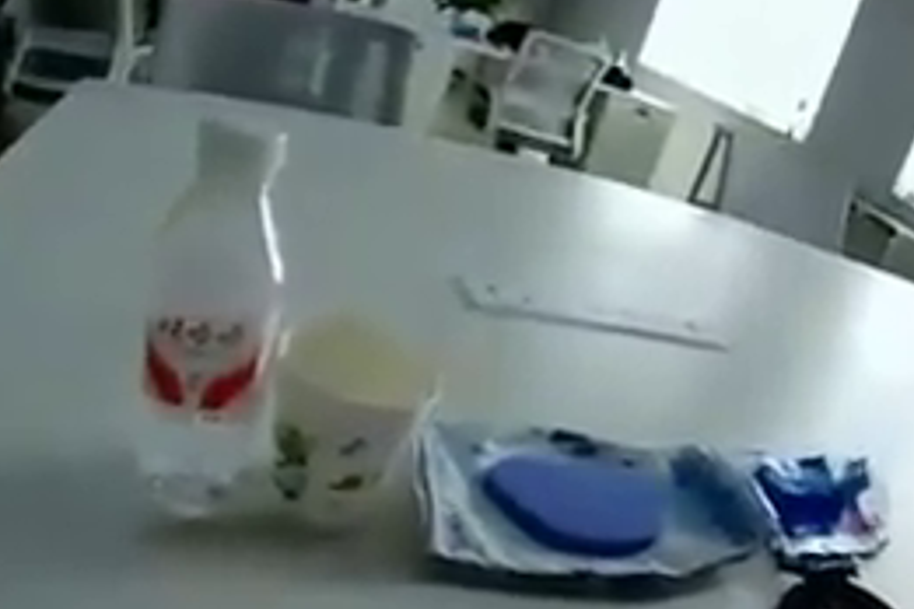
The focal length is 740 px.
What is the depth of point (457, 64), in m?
3.527
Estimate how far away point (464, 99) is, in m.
3.553
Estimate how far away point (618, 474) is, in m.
0.441
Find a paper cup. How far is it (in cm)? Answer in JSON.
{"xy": [355, 390], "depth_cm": 32.0}
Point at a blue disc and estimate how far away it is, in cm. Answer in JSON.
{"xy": [586, 509], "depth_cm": 39.8}
